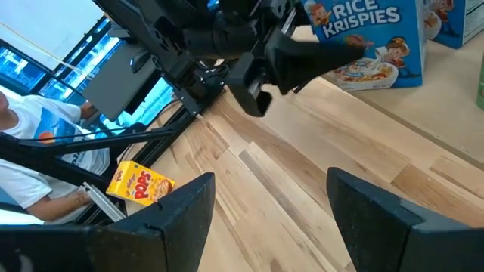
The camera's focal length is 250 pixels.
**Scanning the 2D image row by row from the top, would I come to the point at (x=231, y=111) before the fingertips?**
Yep.

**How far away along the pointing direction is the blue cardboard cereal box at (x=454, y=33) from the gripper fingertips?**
That'd be 11.7 inches.

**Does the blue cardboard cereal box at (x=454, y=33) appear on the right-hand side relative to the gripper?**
yep

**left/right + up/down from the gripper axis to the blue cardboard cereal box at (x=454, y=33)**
Move 11.8 inches to the right and 2.8 inches up.

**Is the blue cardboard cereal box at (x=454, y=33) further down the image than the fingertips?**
Nope.

